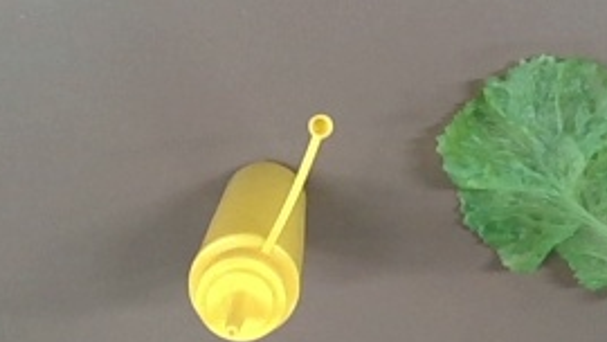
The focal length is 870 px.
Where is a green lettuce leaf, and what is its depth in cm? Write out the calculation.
Location: (540, 151)
Edges: (508, 70), (602, 291)
Apparent size = √((602 - 508)² + (291 - 70)²) = 240 px
Actual size ≈ 14.0 cm
Depth = focal length × actual size / apparent size = 870 × 14.0 / 240 = 50.8 cm
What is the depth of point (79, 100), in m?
0.492
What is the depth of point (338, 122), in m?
0.500
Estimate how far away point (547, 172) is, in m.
0.487
